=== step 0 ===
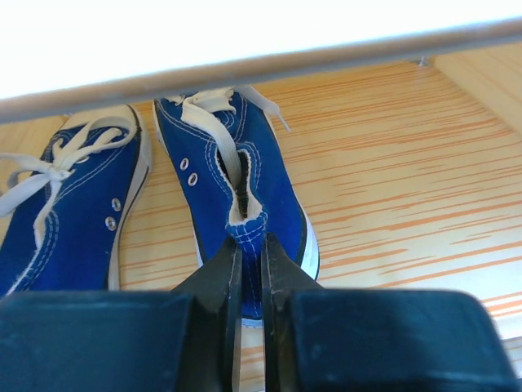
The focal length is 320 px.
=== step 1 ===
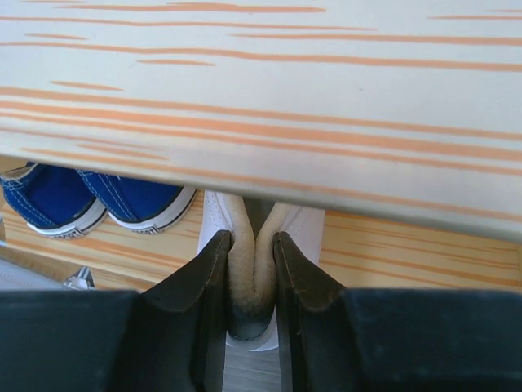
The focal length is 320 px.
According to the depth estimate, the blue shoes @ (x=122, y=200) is 21.6 centimeters from the camera.
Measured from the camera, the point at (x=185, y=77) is 8.3 centimeters away.
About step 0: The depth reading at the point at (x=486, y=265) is 18.9 centimeters.
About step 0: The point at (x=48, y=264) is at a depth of 14.6 centimeters.
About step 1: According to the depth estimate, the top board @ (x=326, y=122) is 6.9 centimeters from the camera.
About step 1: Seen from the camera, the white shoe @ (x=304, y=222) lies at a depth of 15.2 centimeters.
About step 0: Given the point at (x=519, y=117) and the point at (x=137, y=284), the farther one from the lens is the point at (x=519, y=117).
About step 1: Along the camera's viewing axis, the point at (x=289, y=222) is 14.5 centimeters out.
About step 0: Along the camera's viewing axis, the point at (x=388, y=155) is 26.0 centimeters out.
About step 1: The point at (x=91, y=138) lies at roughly 7.9 centimeters from the camera.
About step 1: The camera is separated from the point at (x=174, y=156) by 7.3 centimeters.
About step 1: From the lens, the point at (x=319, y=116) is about 7.0 centimeters away.
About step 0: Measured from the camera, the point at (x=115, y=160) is 22.2 centimeters away.
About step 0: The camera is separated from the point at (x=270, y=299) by 7.3 centimeters.
